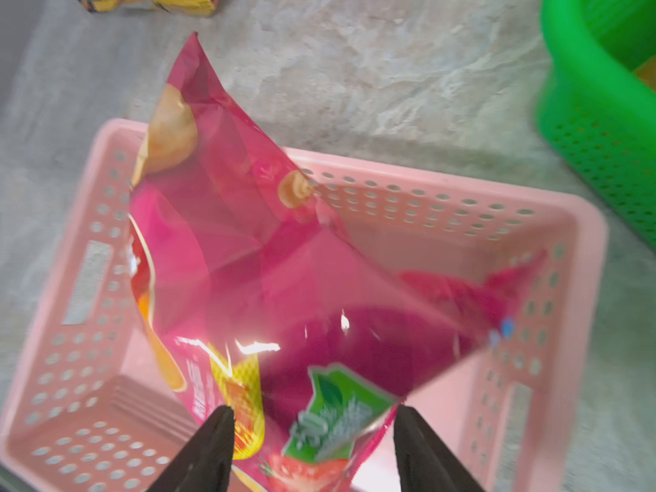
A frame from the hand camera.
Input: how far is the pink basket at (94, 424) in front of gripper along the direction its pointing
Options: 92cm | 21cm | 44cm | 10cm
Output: 10cm
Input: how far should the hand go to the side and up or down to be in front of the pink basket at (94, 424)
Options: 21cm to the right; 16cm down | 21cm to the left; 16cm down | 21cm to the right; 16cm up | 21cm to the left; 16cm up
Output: 21cm to the left; 16cm down
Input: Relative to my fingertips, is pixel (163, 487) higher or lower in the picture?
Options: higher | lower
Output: lower
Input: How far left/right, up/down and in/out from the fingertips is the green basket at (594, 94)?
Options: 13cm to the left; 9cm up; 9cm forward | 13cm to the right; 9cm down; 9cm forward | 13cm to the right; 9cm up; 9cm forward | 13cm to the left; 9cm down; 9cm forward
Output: 13cm to the right; 9cm up; 9cm forward
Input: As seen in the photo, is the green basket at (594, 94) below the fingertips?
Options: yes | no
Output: no
